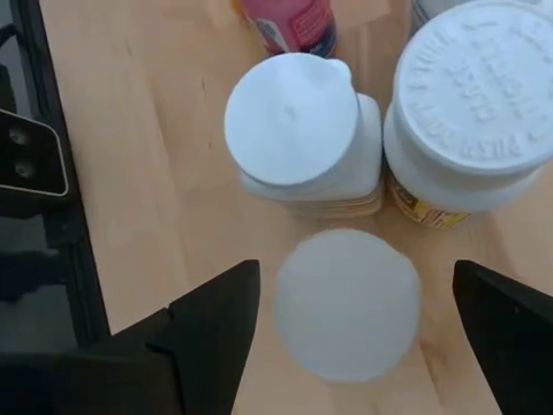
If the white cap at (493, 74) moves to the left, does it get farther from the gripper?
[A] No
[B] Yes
[A]
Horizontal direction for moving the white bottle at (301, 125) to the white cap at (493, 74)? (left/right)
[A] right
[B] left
[A]
